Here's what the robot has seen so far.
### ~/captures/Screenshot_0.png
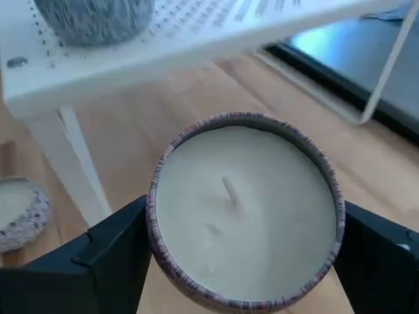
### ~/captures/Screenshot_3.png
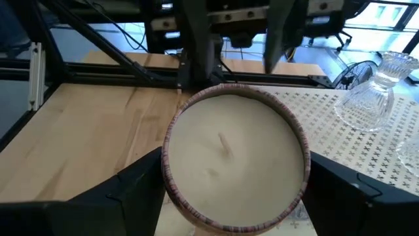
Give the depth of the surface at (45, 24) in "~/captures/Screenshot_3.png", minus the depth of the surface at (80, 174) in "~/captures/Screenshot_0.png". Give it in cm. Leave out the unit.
28.4
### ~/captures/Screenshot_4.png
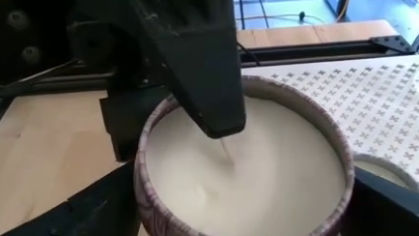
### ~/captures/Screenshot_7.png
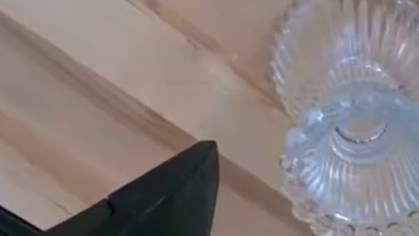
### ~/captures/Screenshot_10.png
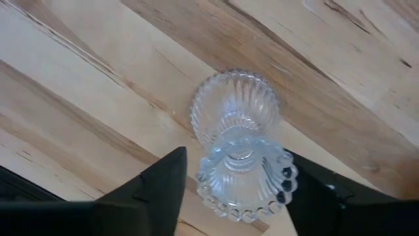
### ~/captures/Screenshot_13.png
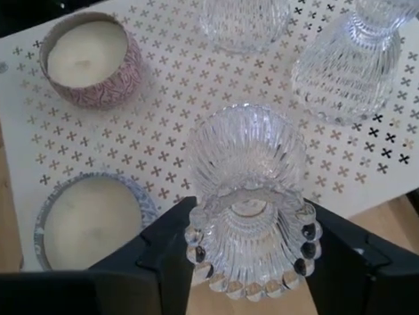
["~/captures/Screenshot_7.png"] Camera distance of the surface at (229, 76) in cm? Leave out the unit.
19.0
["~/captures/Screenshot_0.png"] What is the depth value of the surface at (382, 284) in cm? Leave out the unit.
7.1
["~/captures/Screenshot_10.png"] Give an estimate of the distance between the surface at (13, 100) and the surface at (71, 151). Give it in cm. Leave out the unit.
6.1
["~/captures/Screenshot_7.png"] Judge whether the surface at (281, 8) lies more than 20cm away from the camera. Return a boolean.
false
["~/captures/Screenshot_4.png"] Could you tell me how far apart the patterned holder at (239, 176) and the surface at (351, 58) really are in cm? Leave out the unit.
57.1
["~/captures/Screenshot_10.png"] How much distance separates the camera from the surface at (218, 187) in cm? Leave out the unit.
8.1
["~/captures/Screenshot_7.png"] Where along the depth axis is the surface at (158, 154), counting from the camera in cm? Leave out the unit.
21.7
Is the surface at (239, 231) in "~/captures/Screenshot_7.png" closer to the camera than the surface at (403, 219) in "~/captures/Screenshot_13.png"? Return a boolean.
true
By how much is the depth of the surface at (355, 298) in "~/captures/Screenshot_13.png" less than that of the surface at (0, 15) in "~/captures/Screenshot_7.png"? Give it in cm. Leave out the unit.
14.8
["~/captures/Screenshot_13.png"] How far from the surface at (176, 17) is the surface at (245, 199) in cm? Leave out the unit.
19.6
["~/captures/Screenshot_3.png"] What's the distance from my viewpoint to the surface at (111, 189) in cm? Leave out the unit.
6.3
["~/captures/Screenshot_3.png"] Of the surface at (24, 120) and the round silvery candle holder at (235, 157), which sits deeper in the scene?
surface at (24, 120)
